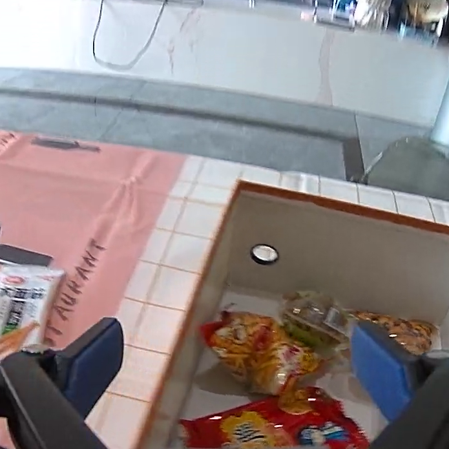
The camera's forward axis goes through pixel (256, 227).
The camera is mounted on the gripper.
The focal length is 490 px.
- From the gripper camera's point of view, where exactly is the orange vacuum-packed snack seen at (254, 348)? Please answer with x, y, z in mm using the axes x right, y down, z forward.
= (10, 94, 329)
